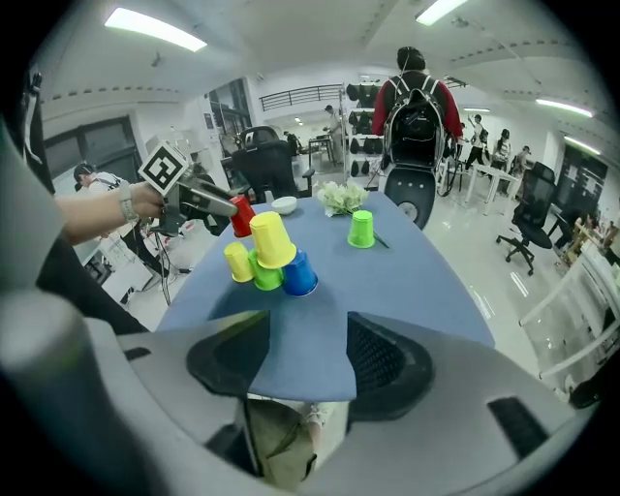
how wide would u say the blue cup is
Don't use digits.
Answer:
six centimetres
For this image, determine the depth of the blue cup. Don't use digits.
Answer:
twenty-six centimetres
